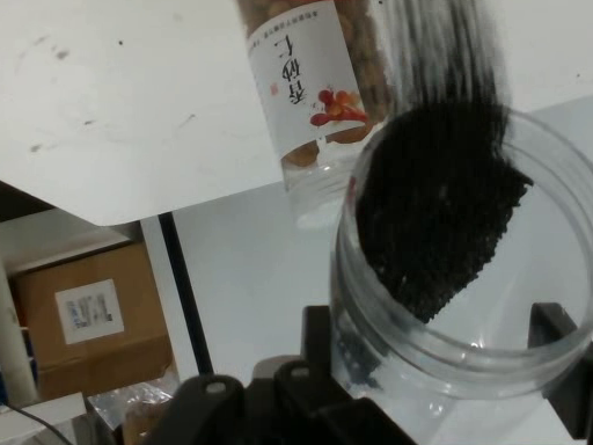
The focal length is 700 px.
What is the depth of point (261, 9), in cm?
31.9
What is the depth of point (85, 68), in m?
0.381
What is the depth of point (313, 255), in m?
1.052
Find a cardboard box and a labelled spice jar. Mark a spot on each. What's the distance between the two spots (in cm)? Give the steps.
Cardboard box: at (85, 309), depth ≈ 128.3 cm
Labelled spice jar: at (309, 101), depth ≈ 30.7 cm
Difference in the image plane ≈ 46.8 cm
Depth difference = 128.3 − 30.7 = 97.6 cm
Straight-line distance = √(difference in the image plane² + depth difference²) = √(46.8² + 97.6²) = 108.2 cm
